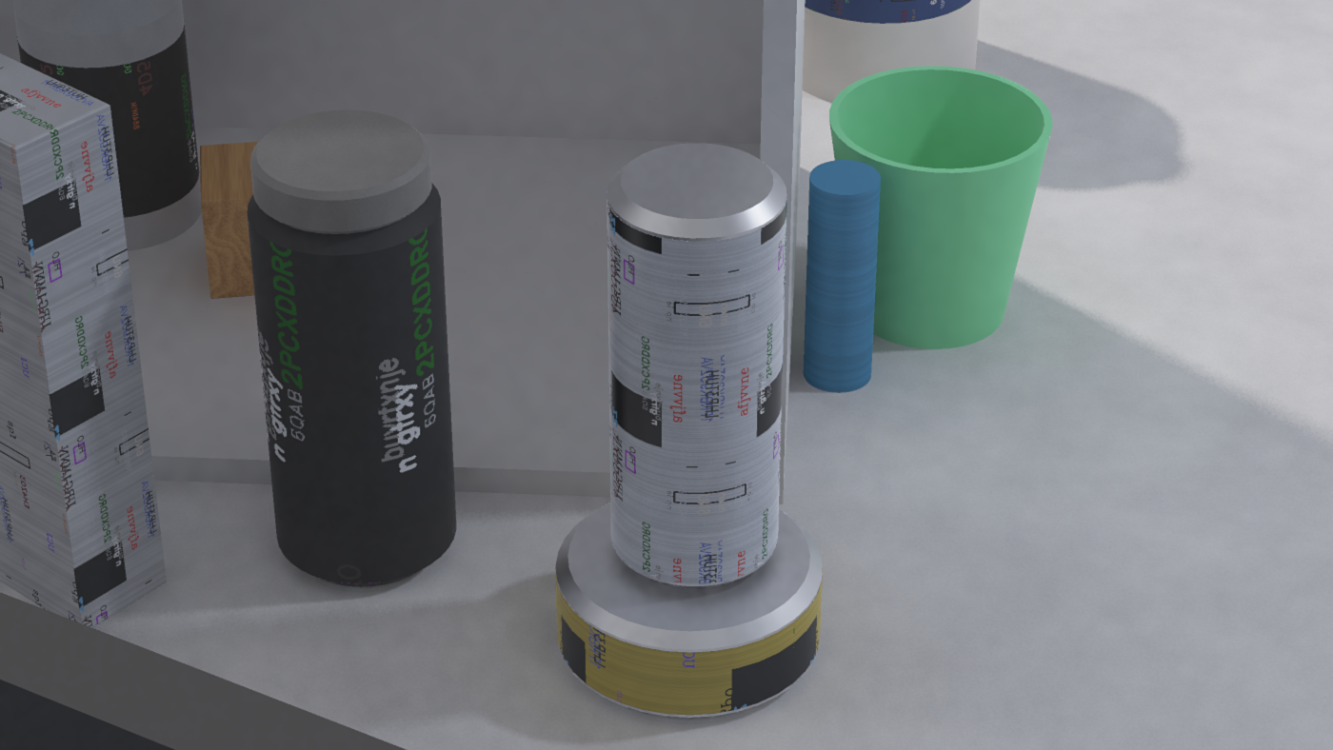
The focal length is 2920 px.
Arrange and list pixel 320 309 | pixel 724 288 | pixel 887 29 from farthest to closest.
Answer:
1. pixel 887 29
2. pixel 320 309
3. pixel 724 288

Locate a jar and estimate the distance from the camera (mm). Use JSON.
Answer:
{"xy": [353, 345], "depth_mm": 911}

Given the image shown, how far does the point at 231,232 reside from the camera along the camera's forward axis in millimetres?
1087

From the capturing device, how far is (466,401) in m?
1.04

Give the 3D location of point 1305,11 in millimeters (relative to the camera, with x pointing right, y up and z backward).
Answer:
(290, 165, -1326)

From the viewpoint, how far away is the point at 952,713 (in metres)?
0.92

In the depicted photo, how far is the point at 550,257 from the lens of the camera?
3.697ft

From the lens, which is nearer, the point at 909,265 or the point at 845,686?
the point at 845,686

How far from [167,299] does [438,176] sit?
13.4 centimetres

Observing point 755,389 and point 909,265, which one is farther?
point 909,265

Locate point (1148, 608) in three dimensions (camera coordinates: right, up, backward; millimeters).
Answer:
(159, -77, -962)

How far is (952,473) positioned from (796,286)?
5.26 inches

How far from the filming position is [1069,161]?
1.21 m

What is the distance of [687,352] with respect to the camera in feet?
2.82

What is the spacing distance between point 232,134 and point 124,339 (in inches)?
12.09

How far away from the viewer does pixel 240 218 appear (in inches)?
42.67

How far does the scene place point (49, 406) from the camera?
90.1 cm

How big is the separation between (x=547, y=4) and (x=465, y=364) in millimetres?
182
